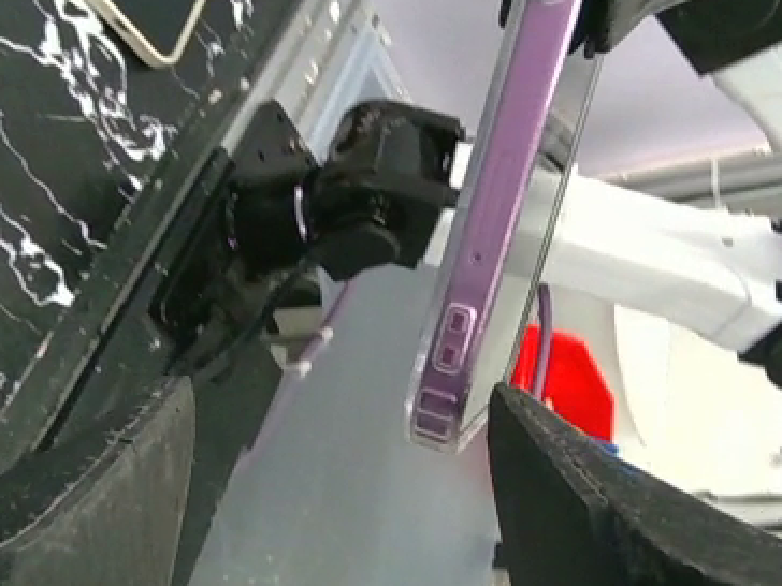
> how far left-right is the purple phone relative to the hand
Right by 23 mm.
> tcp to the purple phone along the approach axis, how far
Approximately 5 mm.
